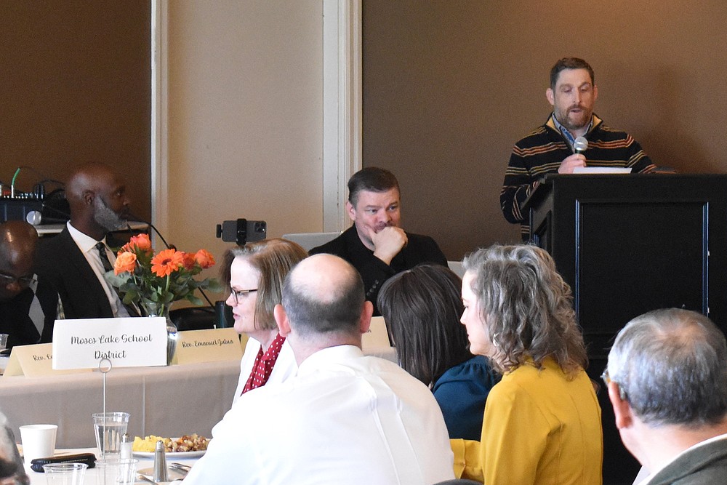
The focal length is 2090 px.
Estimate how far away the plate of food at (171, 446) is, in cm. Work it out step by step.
Edges: (132, 447), (208, 444)
True size ~ 17.6 cm
Size in the image = sqrt((208 - 132)**2 + (447 - 444)**2) = 76 px
Depth = focal length * true size / size in the image = 2090 * 17.6 / 76 = 484.0 cm
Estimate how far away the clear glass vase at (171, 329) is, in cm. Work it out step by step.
Edges: (146, 300), (172, 361)
True size ~ 18.0 cm
Size in the image = sqrt((172 - 146)**2 + (361 - 300)**2) = 66 px
Depth = focal length * true size / size in the image = 2090 * 18.0 / 66 = 570.0 cm
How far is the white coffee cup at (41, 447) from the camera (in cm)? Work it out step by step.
Edges: (28, 424), (28, 464)
True size ~ 8.9 cm
Size in the image = 464 - 424 = 40 px
Depth = focal length * true size / size in the image = 2090 * 8.9 / 40 = 465.0 cm
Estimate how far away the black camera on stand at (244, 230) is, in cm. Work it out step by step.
Edges: (215, 232), (266, 232)
True size ~ 22.5 cm
Size in the image = 266 - 215 = 51 px
Depth = focal length * true size / size in the image = 2090 * 22.5 / 51 = 922.1 cm
